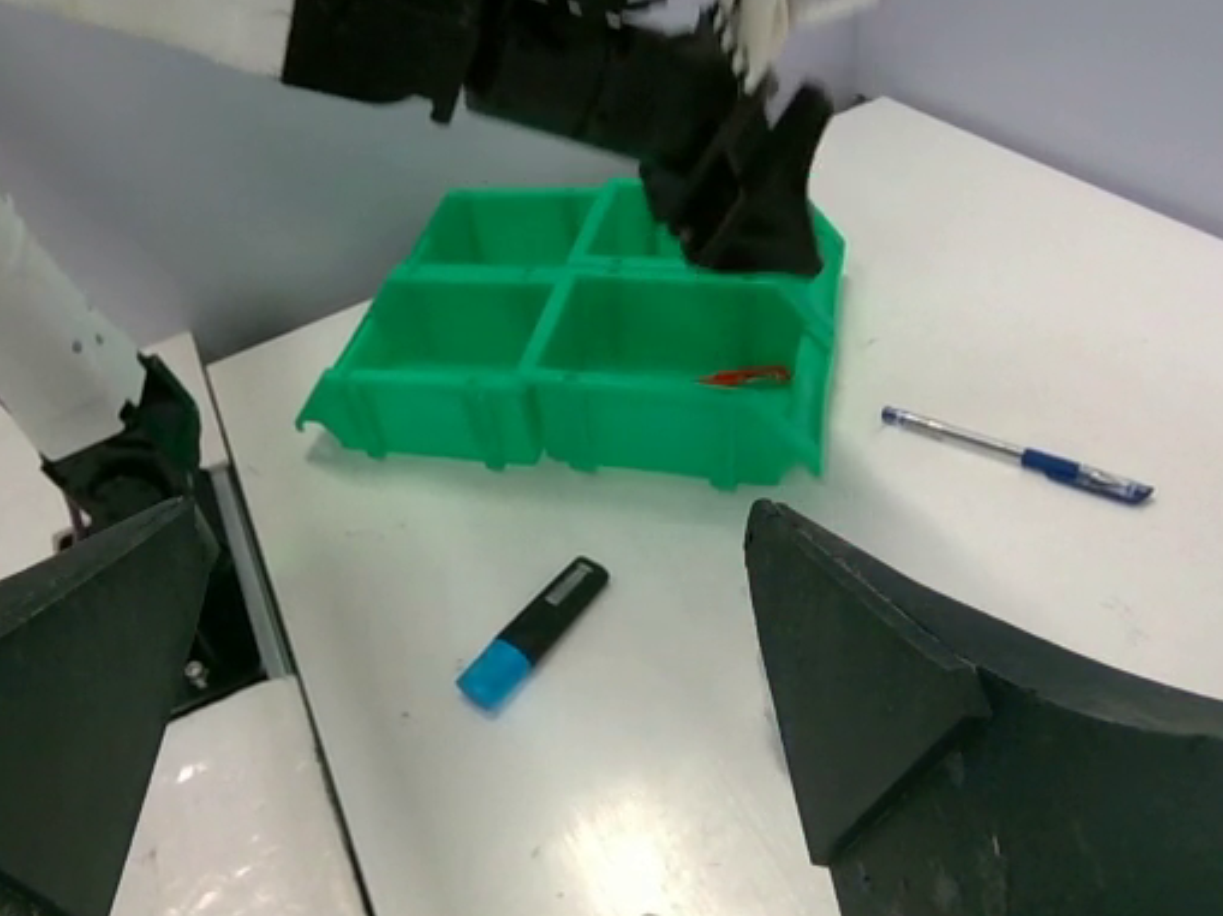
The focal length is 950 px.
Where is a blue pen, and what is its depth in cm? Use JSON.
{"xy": [1060, 470], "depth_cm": 52.7}
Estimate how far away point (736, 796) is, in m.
0.430
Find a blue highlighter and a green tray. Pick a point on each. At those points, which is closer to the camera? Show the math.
Blue highlighter: pixel (527, 638), depth ≈ 50.2 cm
Green tray: pixel (549, 325), depth ≈ 59.7 cm
Compare the depths: 50.2 < 59.7
Closer to the camera: blue highlighter
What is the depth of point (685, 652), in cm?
49.3
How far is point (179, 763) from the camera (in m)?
0.495
